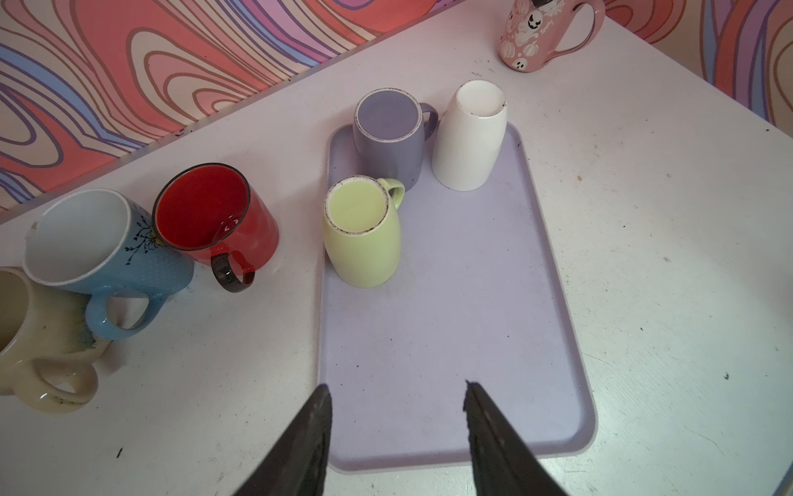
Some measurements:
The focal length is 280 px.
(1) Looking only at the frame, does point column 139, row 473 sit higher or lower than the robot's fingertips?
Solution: Lower.
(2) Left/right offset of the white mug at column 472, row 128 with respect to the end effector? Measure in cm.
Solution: 8.0 cm right.
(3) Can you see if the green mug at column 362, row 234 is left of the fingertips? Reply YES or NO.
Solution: YES.
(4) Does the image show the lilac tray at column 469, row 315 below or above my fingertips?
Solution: Above.
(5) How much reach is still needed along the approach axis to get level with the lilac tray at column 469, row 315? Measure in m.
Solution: 0.180 m.
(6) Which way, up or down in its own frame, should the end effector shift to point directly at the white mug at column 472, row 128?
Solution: Up.
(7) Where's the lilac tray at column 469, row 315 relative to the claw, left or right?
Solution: Right.
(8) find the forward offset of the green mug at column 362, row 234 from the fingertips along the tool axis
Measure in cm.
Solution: 14.8 cm.
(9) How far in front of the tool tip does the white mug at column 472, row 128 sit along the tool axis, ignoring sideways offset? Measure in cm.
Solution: 24.6 cm.
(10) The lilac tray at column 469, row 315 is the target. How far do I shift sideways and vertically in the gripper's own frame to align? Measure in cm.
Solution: 8.1 cm right and 11.7 cm down.
